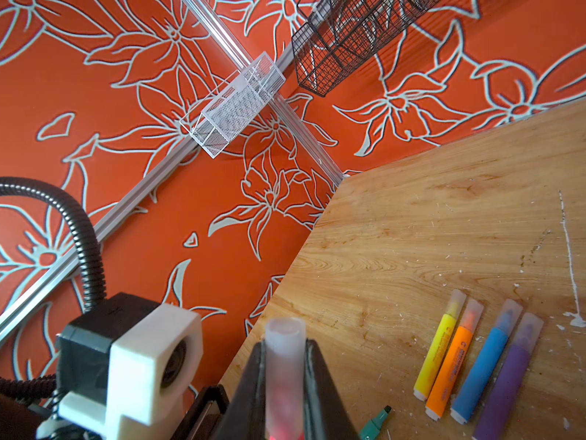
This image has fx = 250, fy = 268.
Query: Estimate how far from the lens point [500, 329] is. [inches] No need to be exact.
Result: I'd say 11 inches.
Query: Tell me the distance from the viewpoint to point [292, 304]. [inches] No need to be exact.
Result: Depth: 24 inches.
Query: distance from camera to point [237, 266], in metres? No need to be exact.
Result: Maybe 0.70 metres.
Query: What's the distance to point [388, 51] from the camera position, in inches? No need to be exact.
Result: Its depth is about 21 inches.
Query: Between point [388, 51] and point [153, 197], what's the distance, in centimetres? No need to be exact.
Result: Somewhere around 63 centimetres.
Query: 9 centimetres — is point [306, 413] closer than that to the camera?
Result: yes
